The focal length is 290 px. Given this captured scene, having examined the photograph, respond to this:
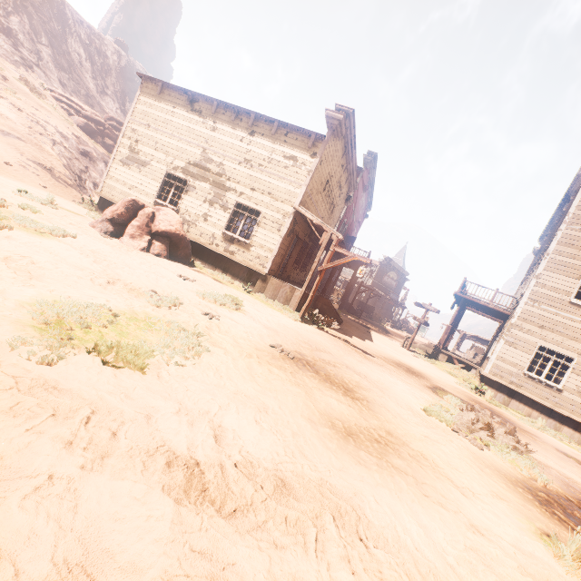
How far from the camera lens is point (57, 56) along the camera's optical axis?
40406 millimetres

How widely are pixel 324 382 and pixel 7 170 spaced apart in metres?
18.5

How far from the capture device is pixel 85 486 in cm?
164

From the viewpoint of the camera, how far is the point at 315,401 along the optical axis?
14.2 feet

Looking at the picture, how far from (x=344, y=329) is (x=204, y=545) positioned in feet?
43.0

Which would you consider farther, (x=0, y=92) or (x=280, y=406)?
(x=0, y=92)

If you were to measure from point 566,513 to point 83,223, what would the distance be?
46.5 feet

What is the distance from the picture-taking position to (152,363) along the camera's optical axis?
11.0 feet

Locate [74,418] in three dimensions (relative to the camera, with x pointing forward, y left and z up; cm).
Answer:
(204, 151, -90)

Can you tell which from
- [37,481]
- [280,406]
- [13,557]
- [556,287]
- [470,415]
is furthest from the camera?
[556,287]

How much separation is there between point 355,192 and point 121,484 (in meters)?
25.0

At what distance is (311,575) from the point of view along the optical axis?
1.72m

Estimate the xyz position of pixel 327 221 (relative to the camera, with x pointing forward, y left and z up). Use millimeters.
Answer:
(18844, -2385, 4446)

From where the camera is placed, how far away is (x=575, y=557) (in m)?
3.04

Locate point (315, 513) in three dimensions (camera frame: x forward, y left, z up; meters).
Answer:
(2.19, -0.19, -1.68)

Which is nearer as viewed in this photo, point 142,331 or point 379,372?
point 142,331

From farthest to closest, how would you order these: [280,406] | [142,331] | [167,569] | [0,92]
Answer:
[0,92]
[142,331]
[280,406]
[167,569]

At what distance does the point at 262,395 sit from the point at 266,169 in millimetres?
11180

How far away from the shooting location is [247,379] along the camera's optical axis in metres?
4.04

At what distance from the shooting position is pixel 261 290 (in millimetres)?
12570

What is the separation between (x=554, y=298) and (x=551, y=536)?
13.9 metres

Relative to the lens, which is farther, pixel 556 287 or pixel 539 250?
pixel 539 250

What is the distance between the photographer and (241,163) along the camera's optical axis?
13016 millimetres
